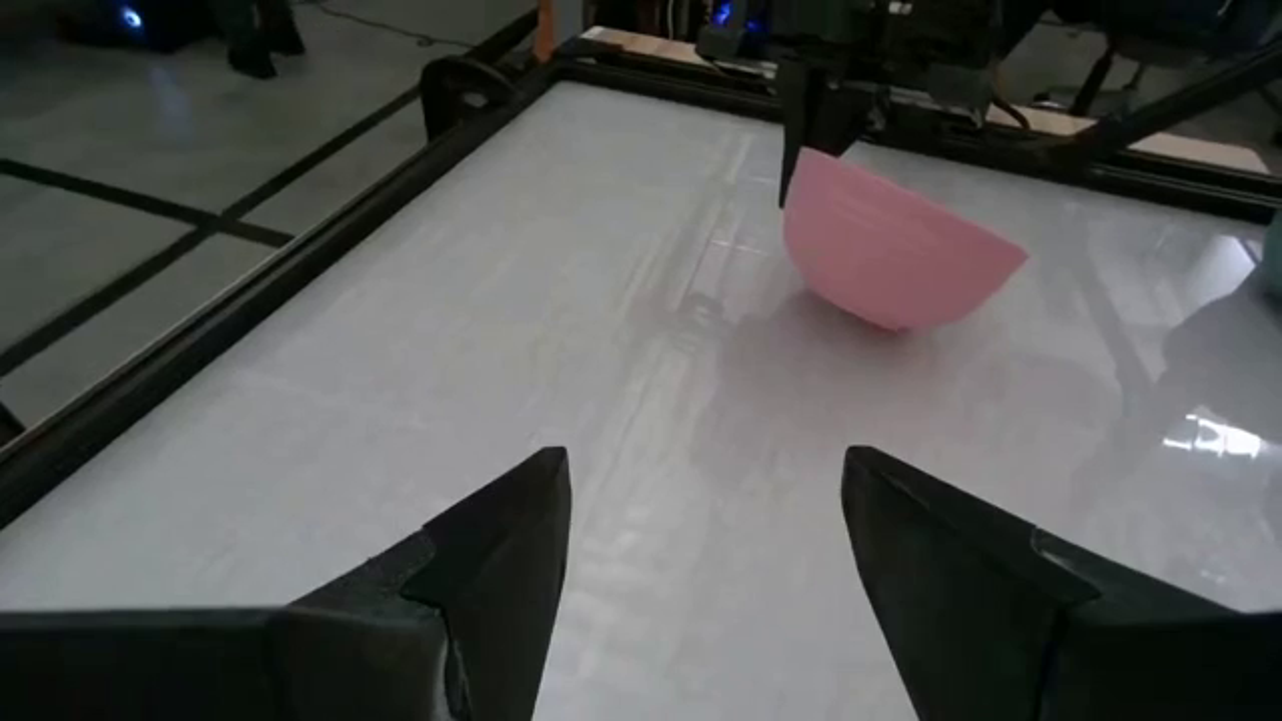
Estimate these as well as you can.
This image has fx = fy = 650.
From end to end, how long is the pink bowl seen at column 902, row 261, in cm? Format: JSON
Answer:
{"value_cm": 12.2}
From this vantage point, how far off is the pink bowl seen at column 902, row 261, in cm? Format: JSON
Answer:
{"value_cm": 35.0}
